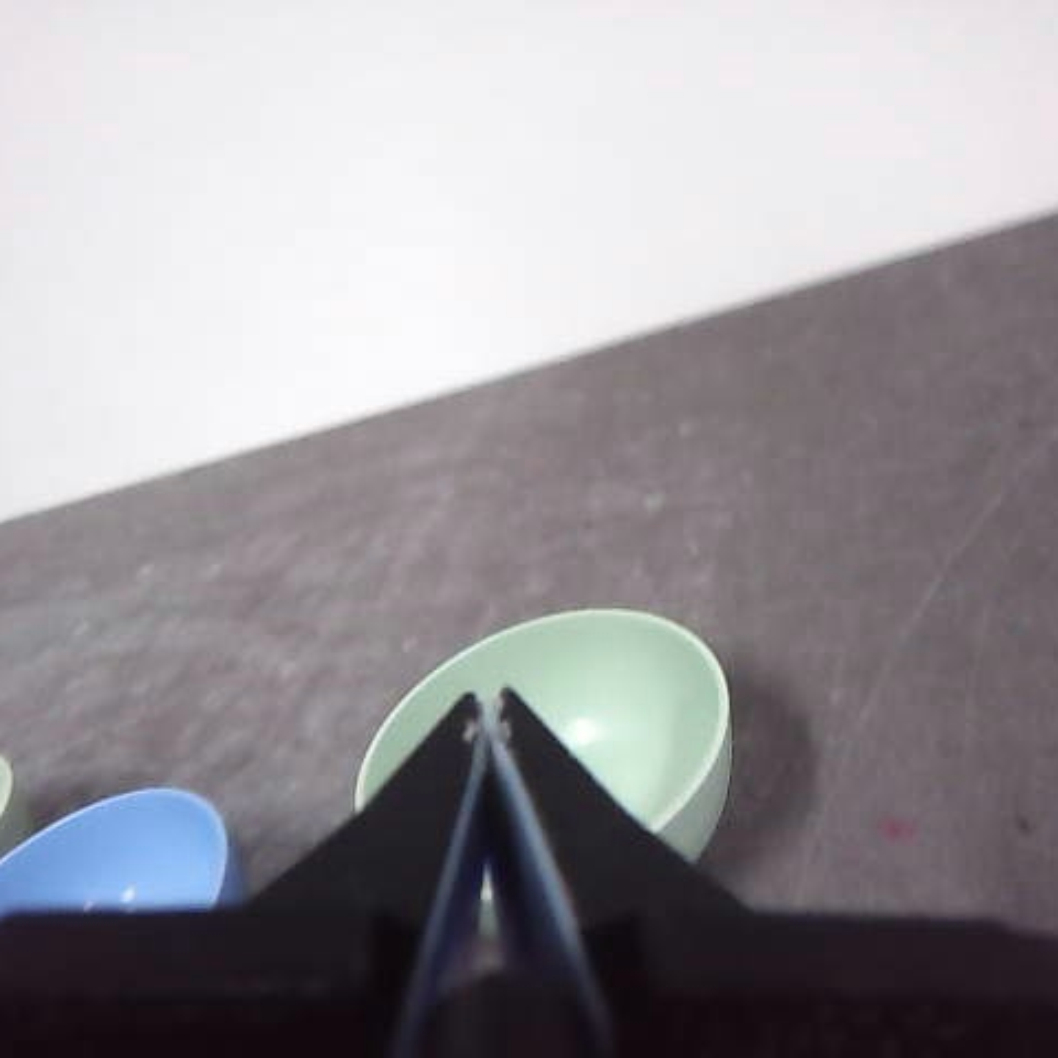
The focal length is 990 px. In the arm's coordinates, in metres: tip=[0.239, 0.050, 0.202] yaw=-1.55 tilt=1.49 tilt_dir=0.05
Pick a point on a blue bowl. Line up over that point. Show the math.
Blue bowl: pixel (146, 849)
Where the gripper would land: below the image
Error right in the image ≈ -0.203 m
Error up in the image ≈ 0.198 m
Image right, in the arm's axes = (cos(yaw), sin(yaw)) = (cos(-1.55), sin(-1.55)) = (0.021, -1.000)
Image up, in the arm's axes = (-sin(yaw), cos(yaw)) = (1.000, 0.021)
Move = error right × image right + error up × image up = -0.203 × (0.021, -1.000) + 0.198 × (1.000, 0.021) = (0.194, 0.207) m
Target = tip + move = (0.239, 0.050) + (0.194, 0.207) = (0.433, 0.257) m
Length of the move = √(0.194² + 0.207²) = 0.284 m
Already lined up (within 0.02 m)? 0.284 ≥ 0.02, so no
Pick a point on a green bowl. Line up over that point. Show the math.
Green bowl: pixel (627, 684)
Where the gripper would land: below the image
Error right in the image ≈ 0.003 m
Error up in the image ≈ 0.215 m
Image right, in the arm's axes = (cos(yaw), sin(yaw)) = (cos(-1.55), sin(-1.55)) = (0.021, -1.000)
Image up, in the arm's axes = (-sin(yaw), cos(yaw)) = (1.000, 0.021)
Move = error right × image right + error up × image up = 0.003 × (0.021, -1.000) + 0.215 × (1.000, 0.021) = (0.215, 0.002) m
Target = tip + move = (0.239, 0.050) + (0.215, 0.002) = (0.454, 0.052) m
Length of the move = √(0.215² + 0.002²) = 0.215 m
Already lined up (within 0.02 m)? 0.215 ≥ 0.02, so no
